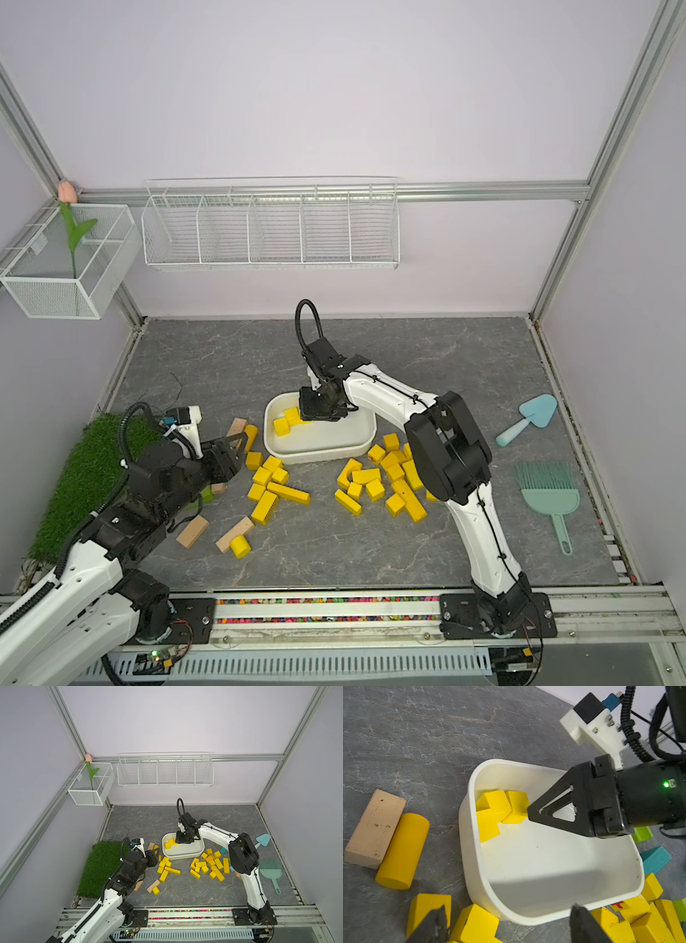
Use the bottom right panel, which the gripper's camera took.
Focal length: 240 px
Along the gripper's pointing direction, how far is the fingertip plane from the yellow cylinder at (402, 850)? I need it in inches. Something like 4.0 inches.
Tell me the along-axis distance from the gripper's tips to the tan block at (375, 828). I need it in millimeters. That'd be 107 millimeters.
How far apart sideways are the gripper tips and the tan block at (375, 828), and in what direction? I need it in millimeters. Just about 111 millimeters to the left.
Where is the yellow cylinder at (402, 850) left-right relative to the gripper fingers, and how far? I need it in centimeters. 9.0 centimeters to the left or so.
